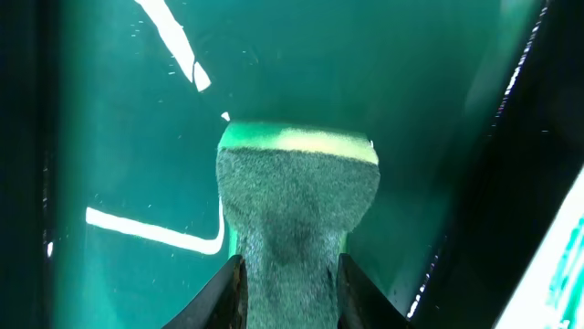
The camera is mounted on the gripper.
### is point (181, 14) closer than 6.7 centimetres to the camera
no

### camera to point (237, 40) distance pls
Roughly 11.2 centimetres from the viewpoint.

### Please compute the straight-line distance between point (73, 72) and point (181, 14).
Just about 4.9 centimetres.

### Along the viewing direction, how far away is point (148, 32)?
It's roughly 11.2 centimetres from the lens.

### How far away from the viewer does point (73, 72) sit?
Roughly 11.5 centimetres from the viewpoint.

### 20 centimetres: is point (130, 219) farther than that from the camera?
no

